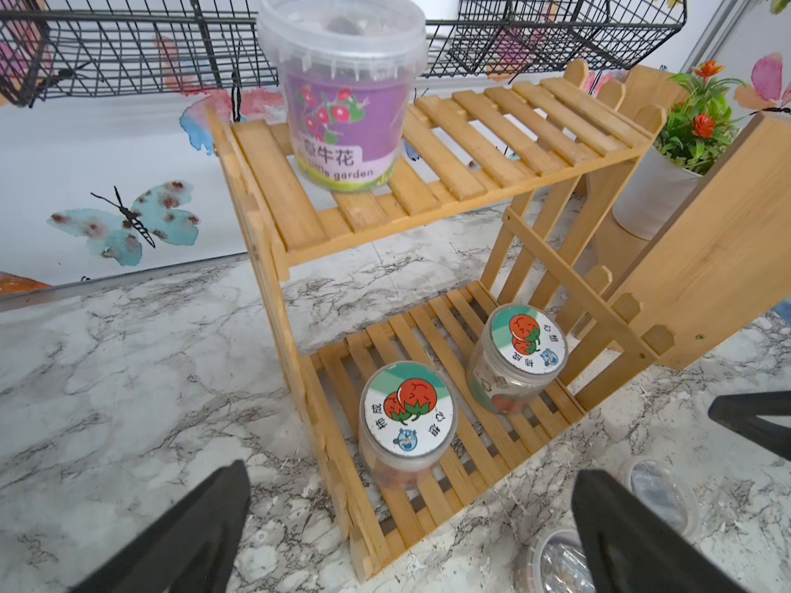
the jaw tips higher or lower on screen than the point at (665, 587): Higher.
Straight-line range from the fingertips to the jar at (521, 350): 10.6 inches.
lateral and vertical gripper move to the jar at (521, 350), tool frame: Right by 4.3 inches, down by 4.7 inches.
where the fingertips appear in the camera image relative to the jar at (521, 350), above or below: Below.
